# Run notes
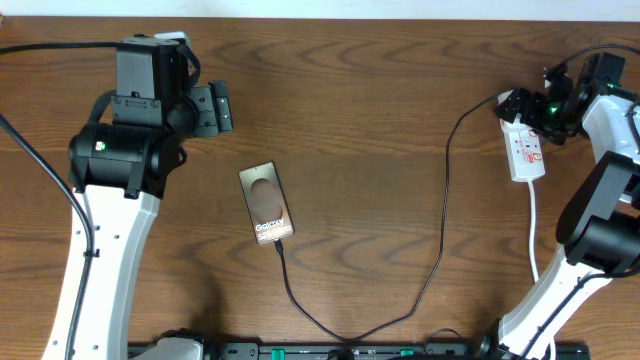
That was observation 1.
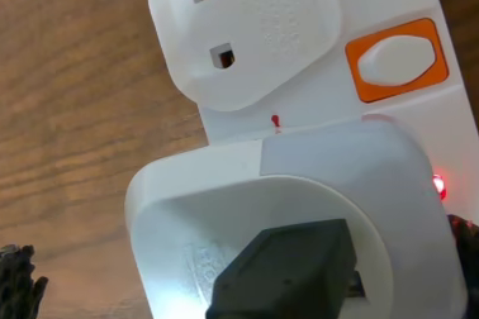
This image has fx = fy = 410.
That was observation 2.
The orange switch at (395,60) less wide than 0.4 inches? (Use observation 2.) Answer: No.
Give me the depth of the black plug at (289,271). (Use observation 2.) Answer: 2.2 inches.
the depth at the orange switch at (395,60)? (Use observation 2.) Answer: 3.8 inches.
